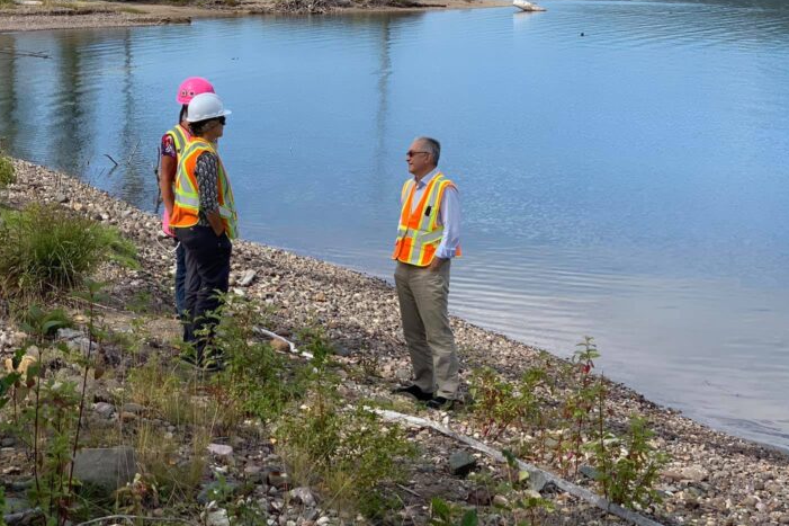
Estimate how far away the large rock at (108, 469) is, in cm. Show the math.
Opposite edges: (73, 469), (137, 469)
Actual size ≈ 26.2 cm
Size in pixels = 137 − 73 = 64 px
Focal length ≈ 1100 px
Depth = focal length × actual size ÷ size in pixels = 1100 × 26.2 ÷ 64 = 450.3 cm
